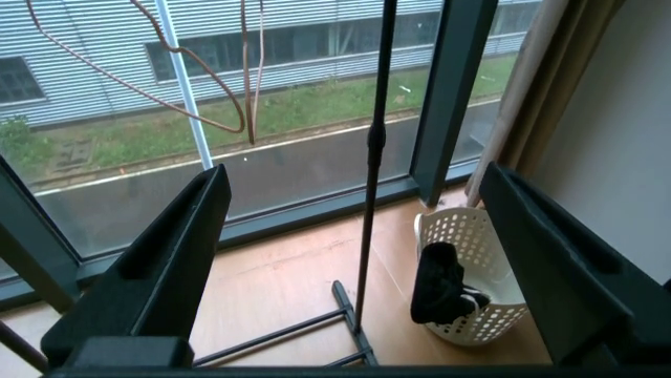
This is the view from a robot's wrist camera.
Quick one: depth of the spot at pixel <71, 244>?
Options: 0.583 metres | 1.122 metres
1.122 metres
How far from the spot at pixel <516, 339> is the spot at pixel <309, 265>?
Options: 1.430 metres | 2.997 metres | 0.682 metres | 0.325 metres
0.682 metres
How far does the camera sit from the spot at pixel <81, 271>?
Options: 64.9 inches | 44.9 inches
44.9 inches
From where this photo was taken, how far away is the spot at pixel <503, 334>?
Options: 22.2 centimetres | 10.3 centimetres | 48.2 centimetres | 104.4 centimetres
104.4 centimetres
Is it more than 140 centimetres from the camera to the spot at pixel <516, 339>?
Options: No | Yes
No
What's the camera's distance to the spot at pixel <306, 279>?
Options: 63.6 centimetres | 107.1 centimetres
107.1 centimetres
